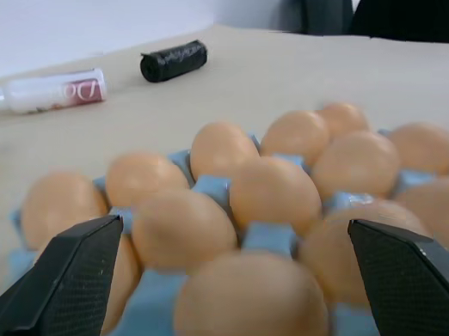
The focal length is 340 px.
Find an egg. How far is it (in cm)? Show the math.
Position in the image: (250, 315)
Edge pixels: (174, 317), (328, 317)
Size in the image = 328 - 174 = 154 px
True size: about 4.5 cm
Depth = focal length * true size / size in the image = 340 * 4.5 / 154 = 9.9 cm
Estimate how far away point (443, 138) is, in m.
0.18
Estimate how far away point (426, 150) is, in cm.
17.7
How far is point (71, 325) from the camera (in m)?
0.07
